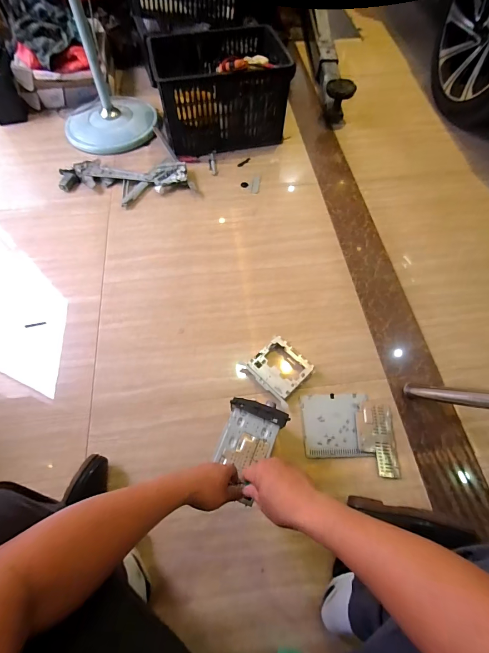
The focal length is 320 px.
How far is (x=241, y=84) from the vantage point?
3.918 feet

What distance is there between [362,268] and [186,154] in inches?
34.39

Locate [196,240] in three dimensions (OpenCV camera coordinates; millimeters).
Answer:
(-164, -296, 1095)

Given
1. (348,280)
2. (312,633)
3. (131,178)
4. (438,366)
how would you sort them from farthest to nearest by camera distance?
(131,178) → (348,280) → (438,366) → (312,633)

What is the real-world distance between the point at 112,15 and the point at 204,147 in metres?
1.107

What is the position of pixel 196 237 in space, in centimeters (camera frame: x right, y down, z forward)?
(-16.5, -30.7, 110.3)

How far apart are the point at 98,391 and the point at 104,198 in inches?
30.87

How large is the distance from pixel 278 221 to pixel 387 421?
75.8 centimetres

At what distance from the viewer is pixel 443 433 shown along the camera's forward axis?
832 mm

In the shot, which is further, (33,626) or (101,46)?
(101,46)

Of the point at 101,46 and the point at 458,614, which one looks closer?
the point at 458,614

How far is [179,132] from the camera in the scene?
1.269 meters

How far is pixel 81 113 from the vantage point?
1.464 m

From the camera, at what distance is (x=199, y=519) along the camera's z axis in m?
0.730

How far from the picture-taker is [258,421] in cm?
63.6

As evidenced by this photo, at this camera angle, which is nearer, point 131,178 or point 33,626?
point 33,626

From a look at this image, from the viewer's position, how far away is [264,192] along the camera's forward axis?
4.125 ft

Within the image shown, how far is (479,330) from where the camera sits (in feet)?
3.125

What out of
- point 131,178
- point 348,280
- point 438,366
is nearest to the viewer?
point 438,366

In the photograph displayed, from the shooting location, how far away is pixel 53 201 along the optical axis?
122.6cm

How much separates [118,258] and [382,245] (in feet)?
2.986

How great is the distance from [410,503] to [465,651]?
21.78 inches

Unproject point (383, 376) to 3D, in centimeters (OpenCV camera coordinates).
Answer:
(38.8, 14.0, 88.6)
